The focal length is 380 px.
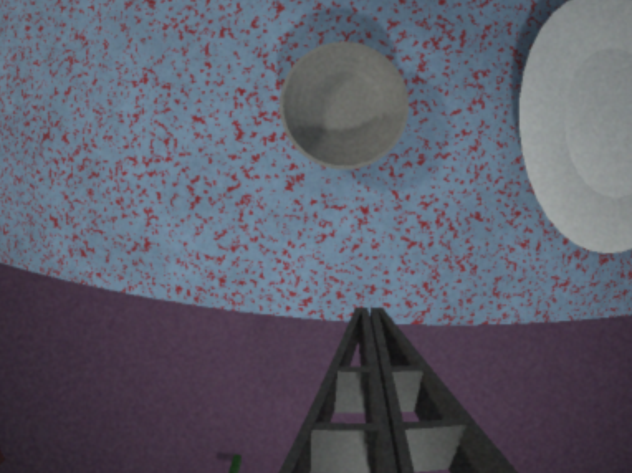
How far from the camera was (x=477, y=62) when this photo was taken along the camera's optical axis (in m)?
0.265

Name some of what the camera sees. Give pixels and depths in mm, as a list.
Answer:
- bowl [343,105]: 281 mm
- plate [608,121]: 264 mm

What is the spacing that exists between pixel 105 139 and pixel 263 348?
106.4 centimetres

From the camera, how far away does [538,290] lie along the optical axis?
0.321 m

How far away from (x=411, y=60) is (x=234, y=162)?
169mm

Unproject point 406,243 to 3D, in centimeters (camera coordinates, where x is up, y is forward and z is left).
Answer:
(-0.7, 31.5, -7.7)

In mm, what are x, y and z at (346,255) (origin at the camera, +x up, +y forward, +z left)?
(-16, 322, -26)

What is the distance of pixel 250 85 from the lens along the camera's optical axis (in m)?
0.284

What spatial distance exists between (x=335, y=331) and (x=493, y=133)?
1023 mm

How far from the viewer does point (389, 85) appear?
0.265 metres

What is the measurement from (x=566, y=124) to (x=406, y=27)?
167 millimetres

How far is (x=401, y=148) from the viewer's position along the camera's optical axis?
0.291 meters

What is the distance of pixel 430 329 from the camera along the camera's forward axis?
1.198m

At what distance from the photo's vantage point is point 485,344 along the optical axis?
3.959 ft

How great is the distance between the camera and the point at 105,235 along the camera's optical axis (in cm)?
33.4
